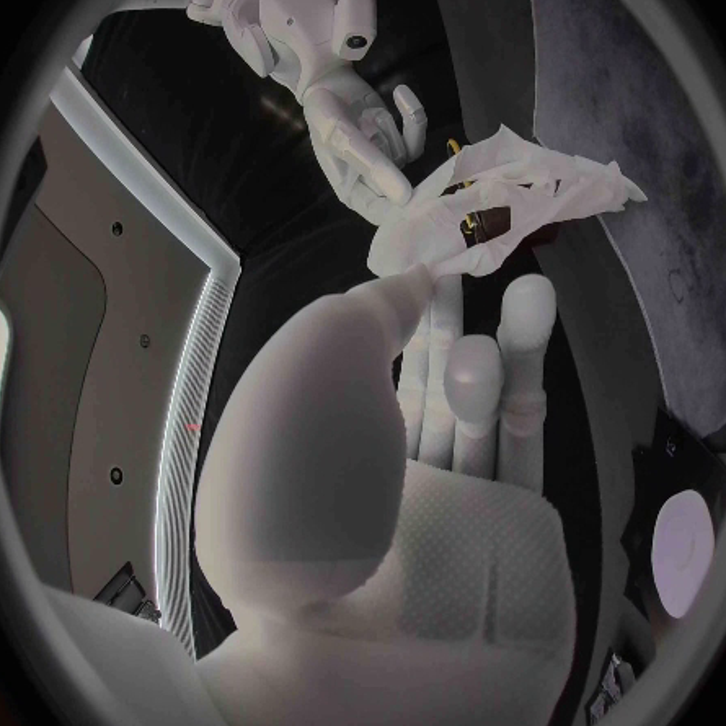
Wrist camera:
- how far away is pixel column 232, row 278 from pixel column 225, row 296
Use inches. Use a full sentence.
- As the crow flies, pixel column 225, row 296 to pixel column 232, row 278 is 3 in.
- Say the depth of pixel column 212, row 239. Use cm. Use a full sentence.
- The camera is separated from pixel column 212, row 239 by 94 cm.
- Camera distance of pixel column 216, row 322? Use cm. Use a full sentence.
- Looking through the camera, pixel column 216, row 322 is about 96 cm away.
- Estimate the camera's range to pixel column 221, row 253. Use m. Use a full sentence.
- Pixel column 221, row 253 is at a depth of 0.98 m.
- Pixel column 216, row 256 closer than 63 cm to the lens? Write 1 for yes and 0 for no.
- 0
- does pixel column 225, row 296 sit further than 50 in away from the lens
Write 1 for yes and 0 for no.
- 0
